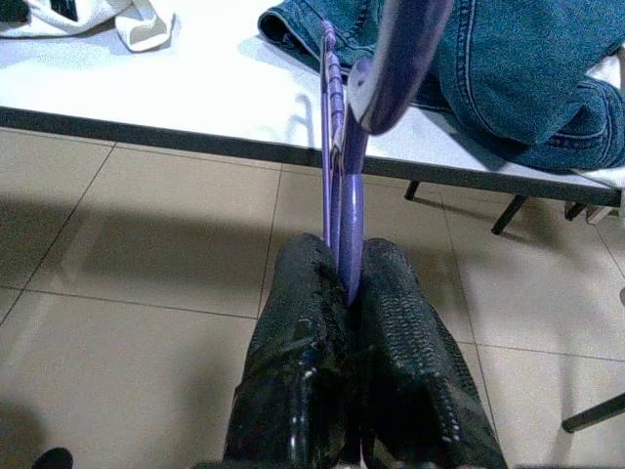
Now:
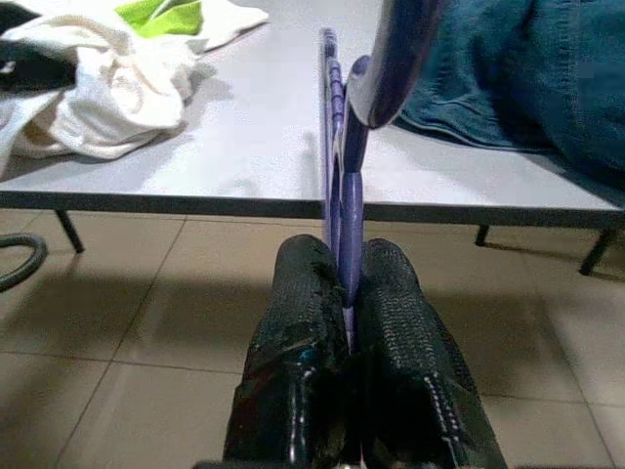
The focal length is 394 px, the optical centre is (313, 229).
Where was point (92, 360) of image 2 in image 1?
[2, 285]
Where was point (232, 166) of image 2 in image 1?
[129, 89]
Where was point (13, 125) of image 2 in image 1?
out of view
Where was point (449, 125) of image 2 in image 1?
hidden
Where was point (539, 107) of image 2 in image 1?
[439, 66]
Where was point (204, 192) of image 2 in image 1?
[92, 113]
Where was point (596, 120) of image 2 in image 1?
[480, 85]
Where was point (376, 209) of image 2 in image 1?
[269, 149]
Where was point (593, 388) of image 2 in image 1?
[484, 332]
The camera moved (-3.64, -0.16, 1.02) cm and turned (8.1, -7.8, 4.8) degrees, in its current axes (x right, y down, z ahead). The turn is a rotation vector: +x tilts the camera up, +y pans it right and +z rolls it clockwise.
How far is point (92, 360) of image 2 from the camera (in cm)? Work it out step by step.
In image 1: (2, 285)
Lens distortion: small
Without the rotation = (2, 285) rotated by (-8.1, 7.8, -4.8) degrees = (80, 358)
Parallax in x = 80 - 92 = -12 px
Pixels from centre = 80 - 313 = -233 px
Depth = (focal length * move right - pixels from centre * move ahead) / parallax = (394 * (-3.64) - (-233) * 1.02) / (-12) = (-1434.16 - (-237.66)) / (-12) = -1196.5 / (-12) = 99.7 cm
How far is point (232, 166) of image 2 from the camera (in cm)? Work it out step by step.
In image 1: (129, 89)
Lens distortion: small
Without the rotation = (129, 89) rotated by (-8.1, 7.8, -4.8) degrees = (188, 167)
Parallax in x = 188 - 232 = -44 px
Pixels from centre = 188 - 313 = -125 px
Depth = (focal length * move right - pixels from centre * move ahead) / parallax = (394 * (-3.64) - (-125) * 1.02) / (-44) = (-1434.16 - (-127.5)) / (-44) = -1306.66 / (-44) = 29.7 cm
